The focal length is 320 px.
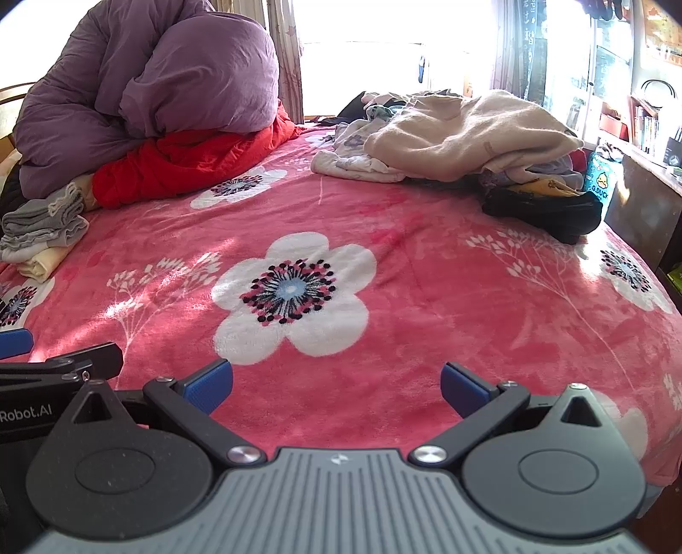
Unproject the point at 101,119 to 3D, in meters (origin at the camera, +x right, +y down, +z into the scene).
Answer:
(-0.656, -0.469, 0.605)

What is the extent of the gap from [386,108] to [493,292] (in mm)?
591

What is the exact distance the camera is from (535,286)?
388 mm

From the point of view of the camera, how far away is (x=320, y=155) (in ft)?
2.216

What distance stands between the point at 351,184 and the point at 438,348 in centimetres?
41.3

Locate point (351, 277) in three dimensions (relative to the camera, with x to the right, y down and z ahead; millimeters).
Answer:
(18, -14, 416)

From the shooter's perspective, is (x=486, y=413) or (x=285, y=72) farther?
(x=285, y=72)

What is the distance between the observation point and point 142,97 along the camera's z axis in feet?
1.737

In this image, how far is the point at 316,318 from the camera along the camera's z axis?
362 millimetres

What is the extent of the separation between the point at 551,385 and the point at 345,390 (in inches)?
8.71

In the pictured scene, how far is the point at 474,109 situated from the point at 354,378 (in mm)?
603

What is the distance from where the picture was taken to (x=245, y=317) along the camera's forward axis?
1.202 feet

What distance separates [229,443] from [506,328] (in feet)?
1.164

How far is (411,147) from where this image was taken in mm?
568

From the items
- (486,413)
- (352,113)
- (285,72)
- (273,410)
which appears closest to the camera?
(486,413)

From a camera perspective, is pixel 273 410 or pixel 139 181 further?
pixel 139 181

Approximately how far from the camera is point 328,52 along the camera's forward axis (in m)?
2.702

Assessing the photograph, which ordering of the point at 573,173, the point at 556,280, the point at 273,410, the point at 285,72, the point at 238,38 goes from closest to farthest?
the point at 273,410 → the point at 556,280 → the point at 573,173 → the point at 238,38 → the point at 285,72

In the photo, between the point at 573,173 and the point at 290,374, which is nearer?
the point at 290,374

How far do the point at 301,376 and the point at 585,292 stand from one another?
421 millimetres

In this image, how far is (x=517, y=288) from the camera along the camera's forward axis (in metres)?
0.388

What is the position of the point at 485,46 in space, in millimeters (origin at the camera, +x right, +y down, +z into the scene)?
(1070, -1742, 1611)

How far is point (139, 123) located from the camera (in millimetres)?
609
